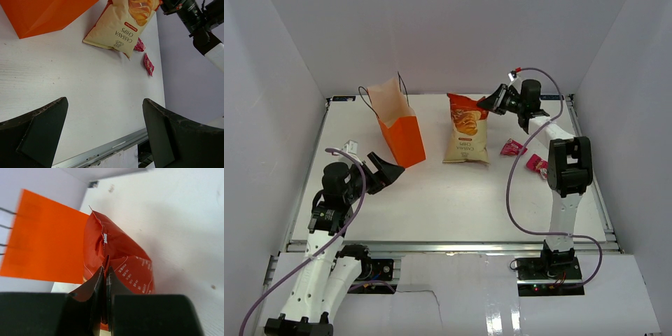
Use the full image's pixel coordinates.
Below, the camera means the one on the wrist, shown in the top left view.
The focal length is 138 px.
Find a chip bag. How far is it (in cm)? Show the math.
Location: (120, 29)
Endpoints: (103, 10), (141, 32)
Size in pixels = sqrt((141 - 103)^2 + (32 - 10)^2) = 44 px
Actual size ≈ 12.6 cm
Distance from the camera = focal length * actual size / size in pixels = 138 * 12.6 / 44 = 39.5 cm
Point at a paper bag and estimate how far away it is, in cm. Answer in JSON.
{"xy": [42, 14], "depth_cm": 21.3}
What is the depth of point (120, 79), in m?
0.521
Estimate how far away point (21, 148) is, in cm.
7.3
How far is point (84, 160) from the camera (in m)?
0.378
